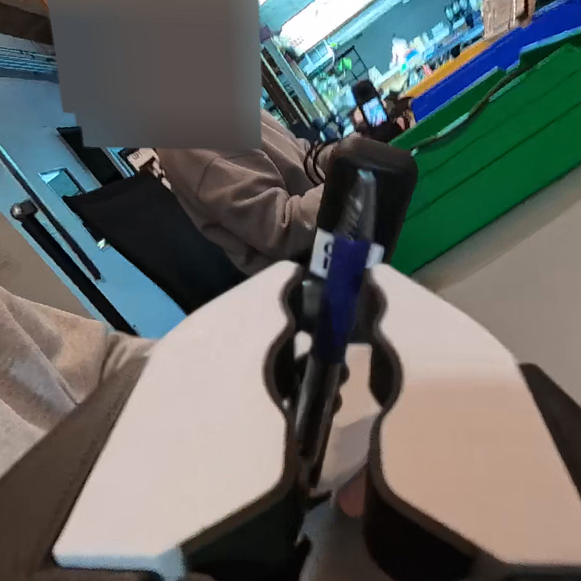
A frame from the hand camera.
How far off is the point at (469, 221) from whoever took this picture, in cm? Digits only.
52.0
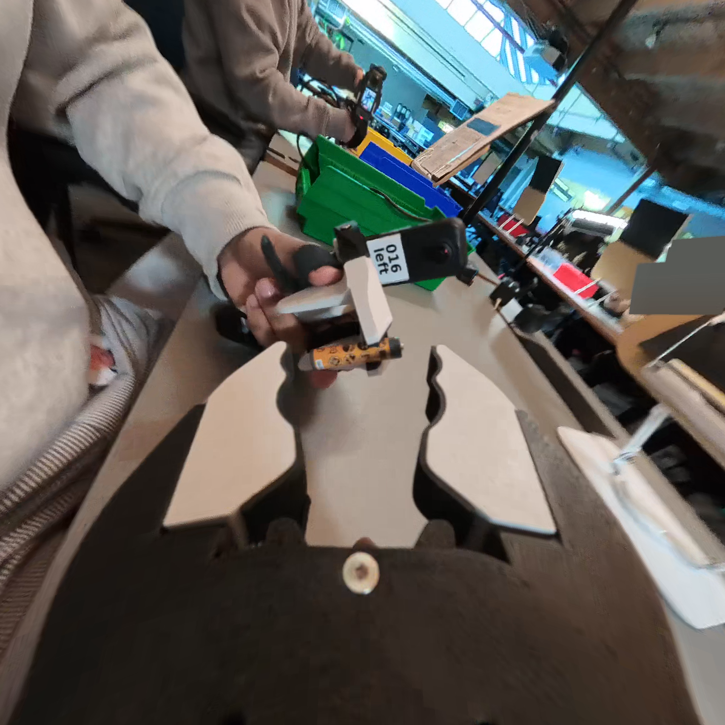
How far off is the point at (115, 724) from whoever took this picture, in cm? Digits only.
3.6
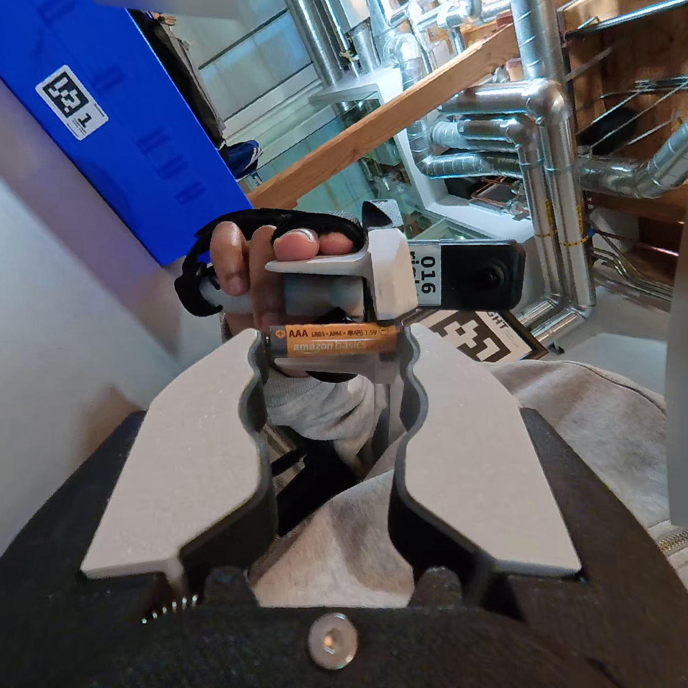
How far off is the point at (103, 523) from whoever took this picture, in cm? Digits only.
6.6
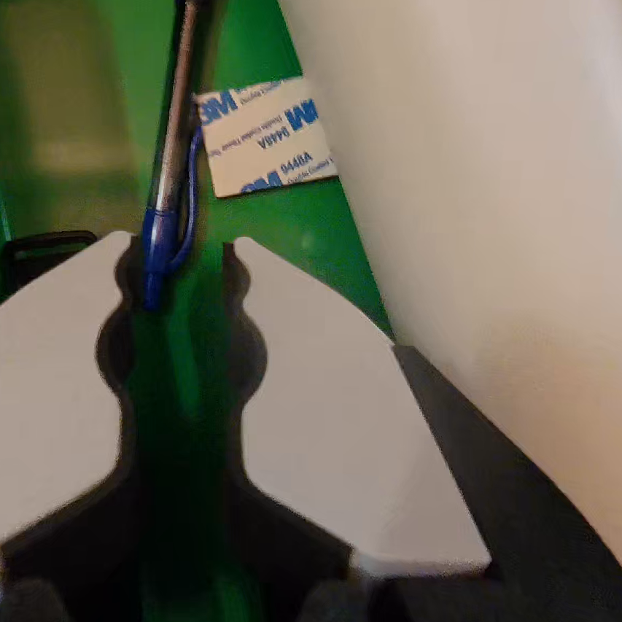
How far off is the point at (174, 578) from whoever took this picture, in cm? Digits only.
18.0
